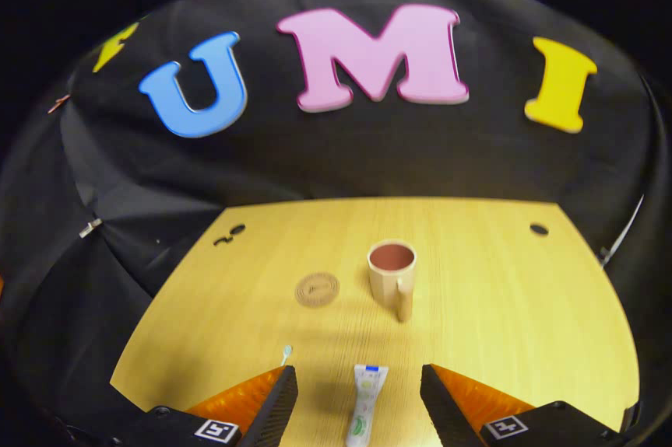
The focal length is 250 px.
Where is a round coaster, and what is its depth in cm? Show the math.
Position in the image: (316, 288)
Edge pixels: (295, 289), (339, 289)
Apparent span = 339 − 295 = 44 px
Actual span ≈ 9.2 cm
Distance = focal length × actual span / apparent span = 250 × 9.2 / 44 = 52.3 cm
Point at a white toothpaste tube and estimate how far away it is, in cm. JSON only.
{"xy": [365, 410], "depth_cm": 28.3}
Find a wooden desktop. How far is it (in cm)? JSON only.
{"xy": [494, 337], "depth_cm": 34.3}
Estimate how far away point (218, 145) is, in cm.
54.0
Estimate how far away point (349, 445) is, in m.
0.241
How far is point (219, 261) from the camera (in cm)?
61.4
